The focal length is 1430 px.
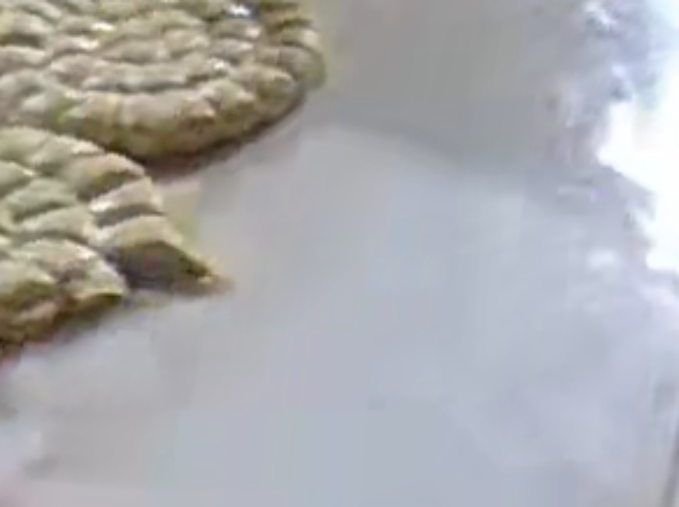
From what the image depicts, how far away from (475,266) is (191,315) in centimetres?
19.5

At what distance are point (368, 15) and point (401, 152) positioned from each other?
13.9cm

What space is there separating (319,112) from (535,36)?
253mm

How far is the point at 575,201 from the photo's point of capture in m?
0.991

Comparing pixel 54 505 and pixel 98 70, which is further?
pixel 98 70

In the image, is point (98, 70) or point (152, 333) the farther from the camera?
point (98, 70)

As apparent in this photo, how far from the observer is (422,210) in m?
1.001

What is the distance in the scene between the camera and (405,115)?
1.134 metres

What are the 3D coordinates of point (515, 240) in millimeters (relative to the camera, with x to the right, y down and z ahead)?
(120, -9, 973)

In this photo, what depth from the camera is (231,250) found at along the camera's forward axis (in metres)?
0.950

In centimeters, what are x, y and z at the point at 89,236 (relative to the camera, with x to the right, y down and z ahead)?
(-15.9, -1.1, 92.0)

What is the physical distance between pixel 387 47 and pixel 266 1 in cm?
10.5

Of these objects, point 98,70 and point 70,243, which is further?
point 98,70

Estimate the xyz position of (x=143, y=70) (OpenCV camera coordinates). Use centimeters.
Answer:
(-14.7, -13.7, 107.3)

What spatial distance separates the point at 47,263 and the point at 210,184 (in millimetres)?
140

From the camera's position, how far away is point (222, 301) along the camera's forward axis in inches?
36.27

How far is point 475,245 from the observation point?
966 mm

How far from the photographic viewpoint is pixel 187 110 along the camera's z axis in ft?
3.435

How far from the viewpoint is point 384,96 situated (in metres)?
1.139

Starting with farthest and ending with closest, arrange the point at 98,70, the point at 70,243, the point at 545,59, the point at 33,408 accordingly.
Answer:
the point at 545,59
the point at 98,70
the point at 70,243
the point at 33,408

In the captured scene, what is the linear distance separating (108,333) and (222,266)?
0.314ft

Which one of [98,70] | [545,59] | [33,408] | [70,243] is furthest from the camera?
[545,59]

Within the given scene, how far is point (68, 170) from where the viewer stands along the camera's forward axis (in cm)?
96.4
